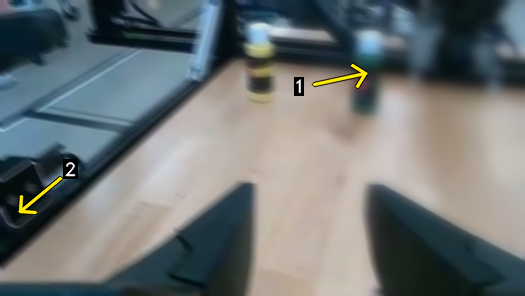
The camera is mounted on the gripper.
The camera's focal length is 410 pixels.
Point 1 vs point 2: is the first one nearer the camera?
No
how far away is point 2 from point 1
~378 millimeters
